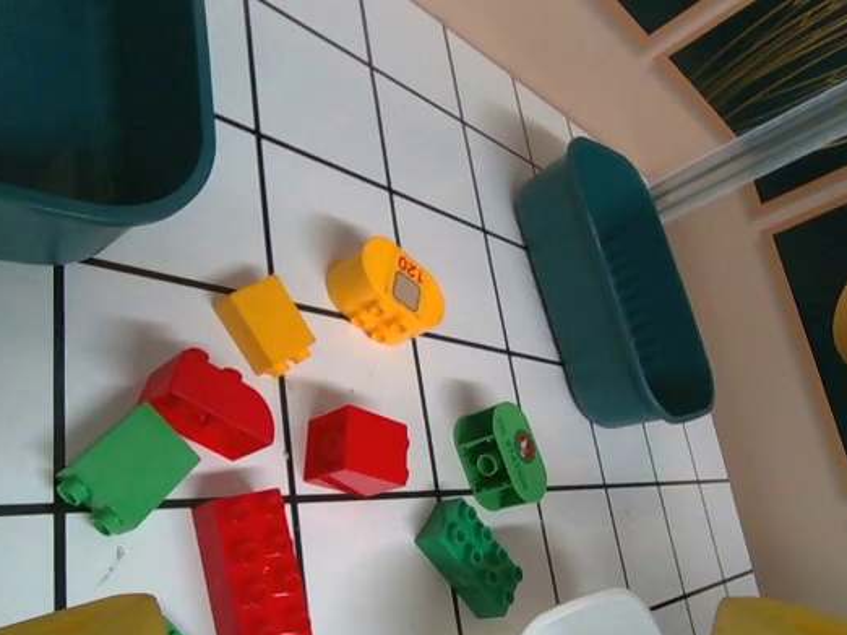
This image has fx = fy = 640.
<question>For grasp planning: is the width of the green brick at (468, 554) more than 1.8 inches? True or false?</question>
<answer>False</answer>
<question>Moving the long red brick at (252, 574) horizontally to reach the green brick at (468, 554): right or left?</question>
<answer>Right</answer>
